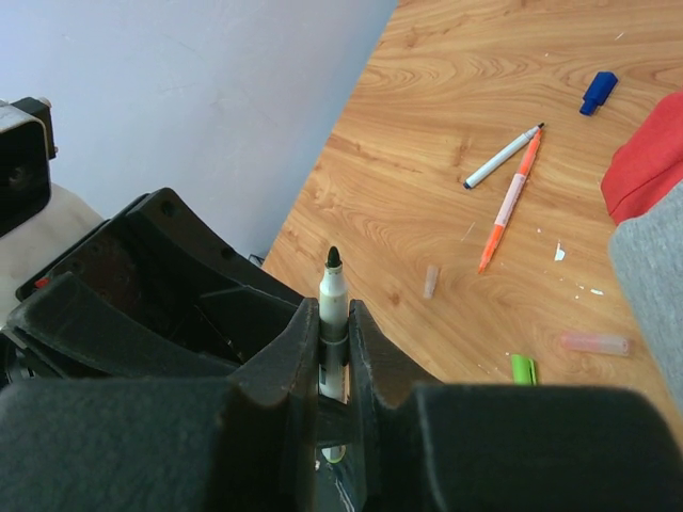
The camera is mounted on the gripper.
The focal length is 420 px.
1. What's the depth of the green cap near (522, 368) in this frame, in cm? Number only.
29.8
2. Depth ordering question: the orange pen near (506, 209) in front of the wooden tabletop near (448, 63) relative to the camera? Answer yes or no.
Yes.
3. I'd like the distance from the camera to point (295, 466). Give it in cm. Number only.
6.5
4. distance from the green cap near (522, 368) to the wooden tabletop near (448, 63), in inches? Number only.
15.1
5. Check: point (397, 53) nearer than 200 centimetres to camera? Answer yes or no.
Yes.
